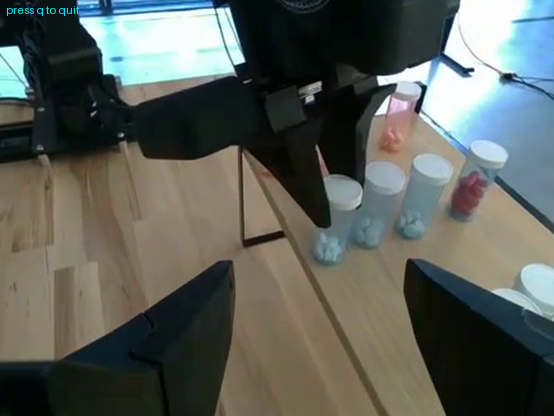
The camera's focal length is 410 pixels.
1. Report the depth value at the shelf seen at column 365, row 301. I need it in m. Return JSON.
{"answer_m": 0.263}
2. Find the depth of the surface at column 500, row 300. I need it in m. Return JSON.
{"answer_m": 0.078}
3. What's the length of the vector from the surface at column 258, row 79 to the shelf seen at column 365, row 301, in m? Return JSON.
{"answer_m": 0.153}
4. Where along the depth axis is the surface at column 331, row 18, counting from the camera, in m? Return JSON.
{"answer_m": 0.183}
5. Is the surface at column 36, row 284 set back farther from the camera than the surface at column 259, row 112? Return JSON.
{"answer": true}
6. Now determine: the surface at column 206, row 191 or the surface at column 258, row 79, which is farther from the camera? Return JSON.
{"answer": "surface at column 206, row 191"}
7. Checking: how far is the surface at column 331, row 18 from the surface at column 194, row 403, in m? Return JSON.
{"answer_m": 0.167}
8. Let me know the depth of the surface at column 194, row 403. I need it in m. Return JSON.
{"answer_m": 0.074}
